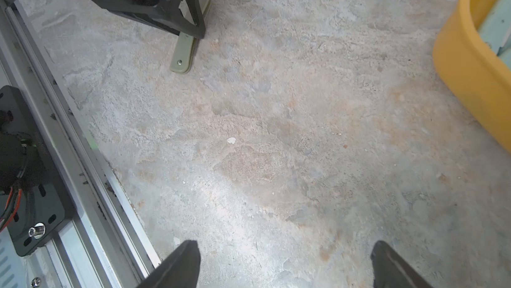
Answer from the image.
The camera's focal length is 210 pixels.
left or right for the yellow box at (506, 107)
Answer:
right
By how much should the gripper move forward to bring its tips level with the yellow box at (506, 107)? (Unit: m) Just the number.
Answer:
0.08
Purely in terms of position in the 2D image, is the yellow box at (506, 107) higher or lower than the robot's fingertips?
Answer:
higher
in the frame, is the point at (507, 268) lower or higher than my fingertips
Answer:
lower
